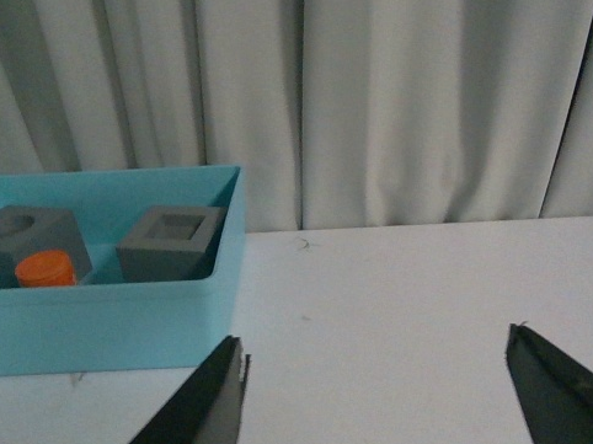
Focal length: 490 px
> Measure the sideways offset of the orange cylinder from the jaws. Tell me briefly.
10.1 inches to the left, more or less.
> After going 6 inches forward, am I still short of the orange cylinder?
Yep
